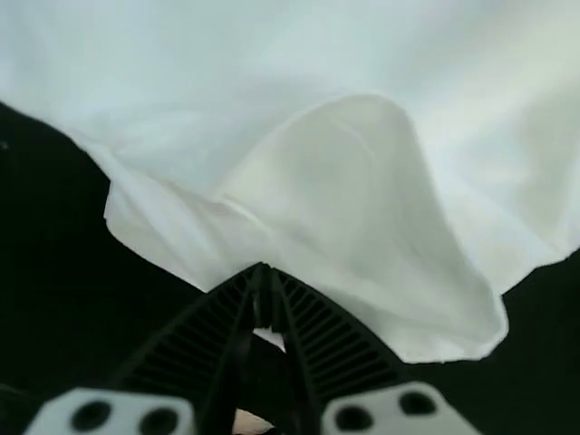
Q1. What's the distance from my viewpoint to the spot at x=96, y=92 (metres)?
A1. The depth is 0.122 m.

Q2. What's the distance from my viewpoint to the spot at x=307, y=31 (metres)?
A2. The depth is 0.111 m.

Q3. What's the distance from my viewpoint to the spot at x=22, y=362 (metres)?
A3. The depth is 0.213 m.

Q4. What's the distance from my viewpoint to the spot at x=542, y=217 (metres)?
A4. The depth is 0.133 m.

